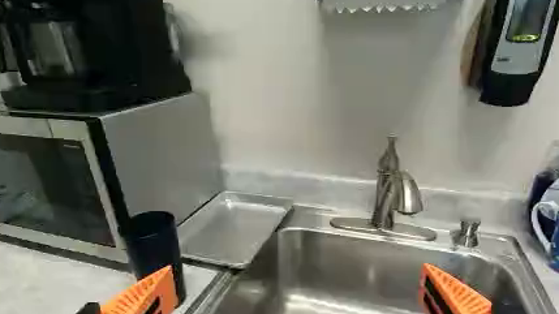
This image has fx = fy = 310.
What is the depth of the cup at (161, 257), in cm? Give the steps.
Actual span ≈ 7.6 cm
Endpoints: (131, 263), (179, 255)
Apparent span = √((179 − 131)² + (263 − 255)²) = 49 px
Distance from the camera = focal length × actual span / apparent span = 310 × 7.6 / 49 = 48.1 cm
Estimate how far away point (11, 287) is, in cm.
62.0
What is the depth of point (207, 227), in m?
0.79
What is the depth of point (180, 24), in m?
0.81
